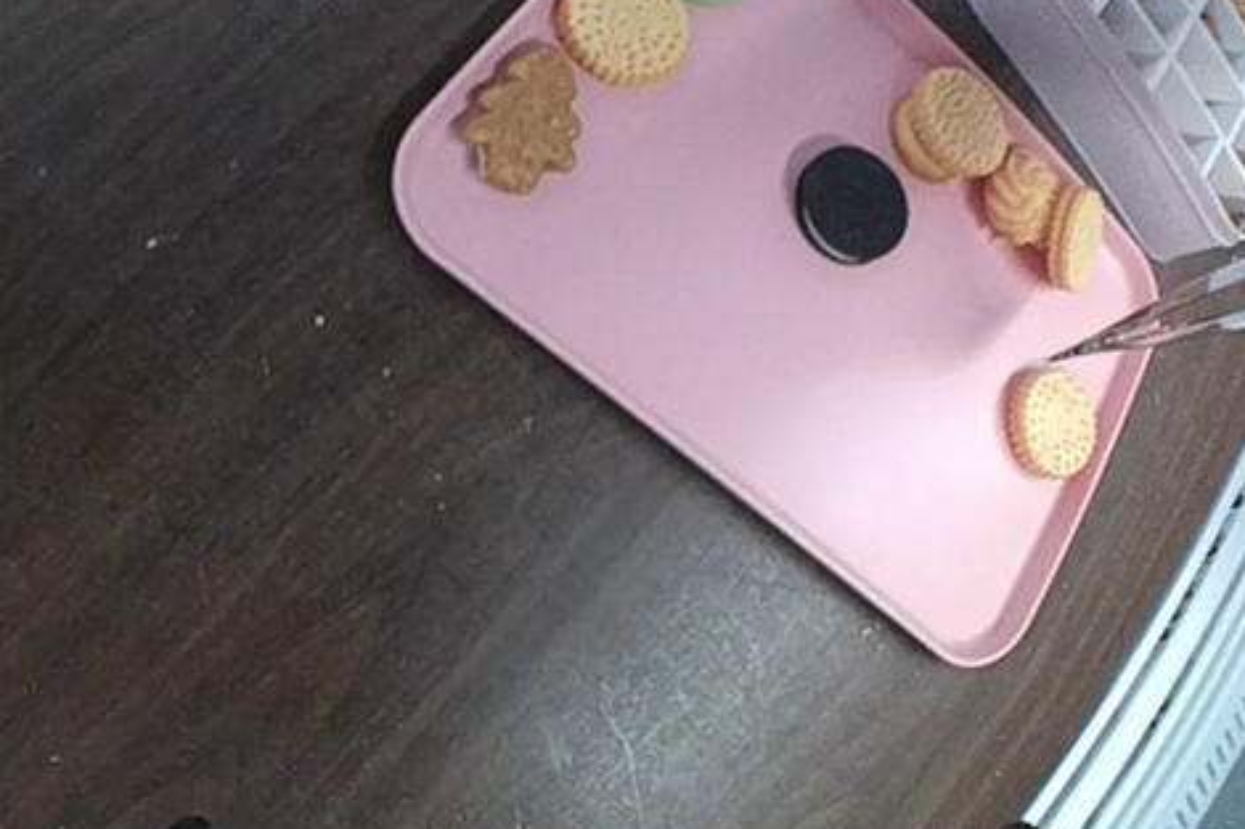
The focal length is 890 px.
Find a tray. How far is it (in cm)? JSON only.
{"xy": [833, 390], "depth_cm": 32.6}
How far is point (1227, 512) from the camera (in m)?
0.40
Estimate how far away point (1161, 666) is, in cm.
37.7
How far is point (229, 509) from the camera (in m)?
0.27
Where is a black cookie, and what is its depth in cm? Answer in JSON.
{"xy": [851, 199], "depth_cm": 32.0}
